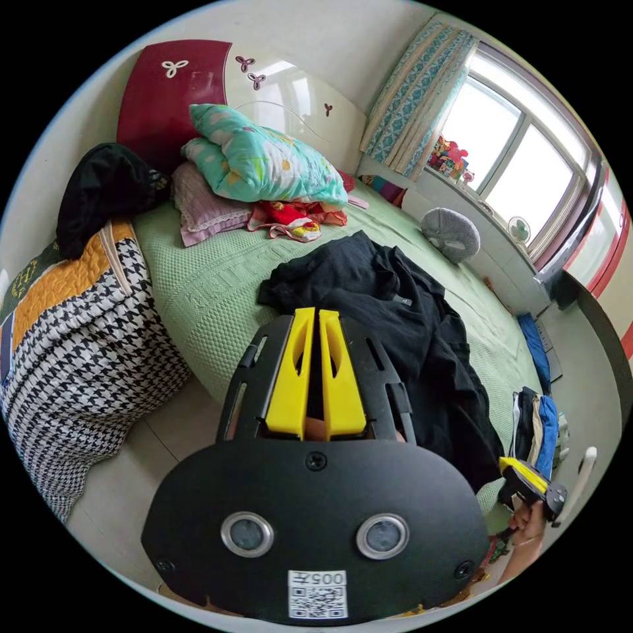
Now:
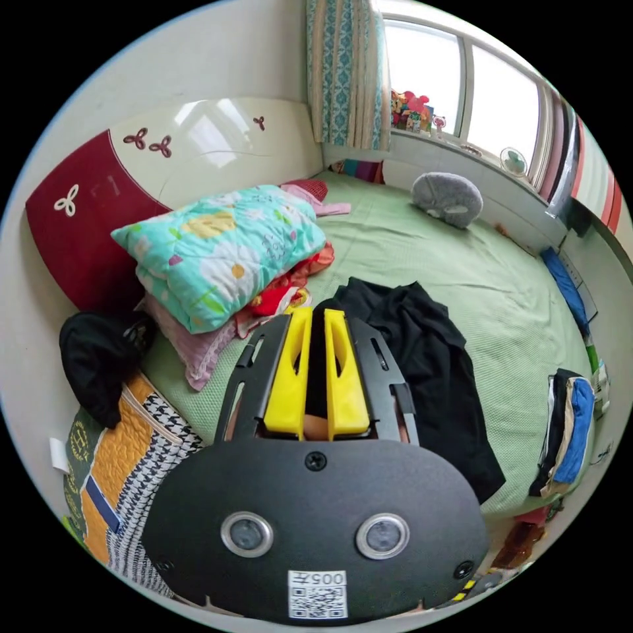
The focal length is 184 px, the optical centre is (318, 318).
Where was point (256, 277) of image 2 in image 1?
[293, 181]
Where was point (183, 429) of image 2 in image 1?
[140, 282]
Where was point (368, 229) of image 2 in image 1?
[379, 223]
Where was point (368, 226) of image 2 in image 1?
[379, 222]
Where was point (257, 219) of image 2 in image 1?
[308, 152]
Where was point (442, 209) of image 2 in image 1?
[443, 240]
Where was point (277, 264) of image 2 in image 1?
[309, 188]
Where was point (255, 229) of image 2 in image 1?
[306, 155]
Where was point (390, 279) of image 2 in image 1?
hidden
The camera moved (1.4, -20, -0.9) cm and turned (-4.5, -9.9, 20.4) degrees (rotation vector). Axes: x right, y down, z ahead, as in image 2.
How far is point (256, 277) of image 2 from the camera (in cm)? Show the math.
In image 1: (293, 181)
Lens distortion: too large to triangulate
Depth ≈ 31.1 cm
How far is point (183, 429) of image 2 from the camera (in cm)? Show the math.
In image 1: (140, 282)
Lens distortion: too large to triangulate
Depth ≈ 26.7 cm
